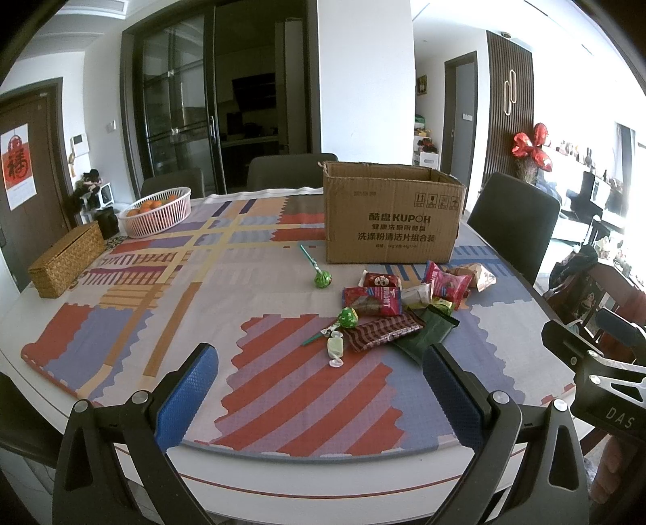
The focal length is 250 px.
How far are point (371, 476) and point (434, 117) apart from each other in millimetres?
4201

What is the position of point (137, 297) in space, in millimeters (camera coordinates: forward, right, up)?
(358, -328, -40)

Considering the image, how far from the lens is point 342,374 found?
0.249 m

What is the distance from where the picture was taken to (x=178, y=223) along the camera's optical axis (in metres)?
0.629

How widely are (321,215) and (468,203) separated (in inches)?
103.27

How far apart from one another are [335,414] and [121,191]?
7.586 ft

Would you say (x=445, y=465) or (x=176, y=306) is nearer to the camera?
(x=445, y=465)

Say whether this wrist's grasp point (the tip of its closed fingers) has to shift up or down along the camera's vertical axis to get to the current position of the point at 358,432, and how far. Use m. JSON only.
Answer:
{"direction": "down", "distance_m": 0.110}

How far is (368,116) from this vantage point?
4.197 feet

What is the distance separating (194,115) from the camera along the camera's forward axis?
1347 mm

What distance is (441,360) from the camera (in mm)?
88

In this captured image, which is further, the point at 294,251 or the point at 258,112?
the point at 258,112

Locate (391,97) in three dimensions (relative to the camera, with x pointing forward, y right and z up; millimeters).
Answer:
(1195, 440, 1089)

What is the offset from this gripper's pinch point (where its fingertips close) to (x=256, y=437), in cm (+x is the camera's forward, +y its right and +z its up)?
(5.8, -5.9, -11.5)

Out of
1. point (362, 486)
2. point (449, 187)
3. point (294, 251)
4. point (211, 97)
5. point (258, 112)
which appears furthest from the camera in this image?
point (258, 112)

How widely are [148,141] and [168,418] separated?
2183 mm

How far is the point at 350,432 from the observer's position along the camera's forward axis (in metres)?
0.194

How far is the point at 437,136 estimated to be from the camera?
3006 mm

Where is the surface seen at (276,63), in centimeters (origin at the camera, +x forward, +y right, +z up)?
(125.7, -30.9, 149.3)

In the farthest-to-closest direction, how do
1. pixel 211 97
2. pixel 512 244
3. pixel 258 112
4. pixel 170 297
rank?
pixel 258 112
pixel 211 97
pixel 512 244
pixel 170 297

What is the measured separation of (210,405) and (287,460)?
3.92 inches

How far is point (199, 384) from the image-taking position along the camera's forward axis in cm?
8.5

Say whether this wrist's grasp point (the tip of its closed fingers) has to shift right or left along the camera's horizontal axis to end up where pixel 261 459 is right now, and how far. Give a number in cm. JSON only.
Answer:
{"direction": "left", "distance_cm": 5.2}

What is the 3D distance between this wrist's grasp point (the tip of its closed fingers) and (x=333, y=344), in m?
0.150

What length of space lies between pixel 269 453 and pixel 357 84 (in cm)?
165.6

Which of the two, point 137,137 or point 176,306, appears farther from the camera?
point 137,137

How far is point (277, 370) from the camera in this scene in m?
0.256
